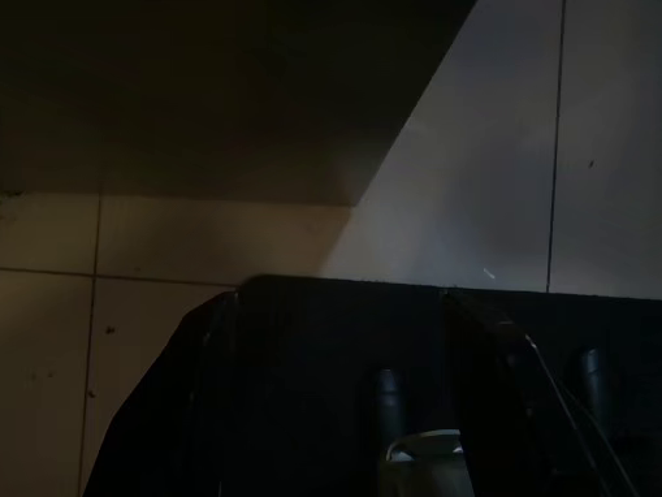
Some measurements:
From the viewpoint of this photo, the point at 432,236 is 659 mm away.
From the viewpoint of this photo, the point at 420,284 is 654 mm away.
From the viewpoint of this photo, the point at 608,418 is 629 mm away.
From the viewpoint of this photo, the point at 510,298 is 657 mm away.
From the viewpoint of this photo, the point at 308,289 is 648 mm away.
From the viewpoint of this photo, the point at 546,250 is 666 mm away.
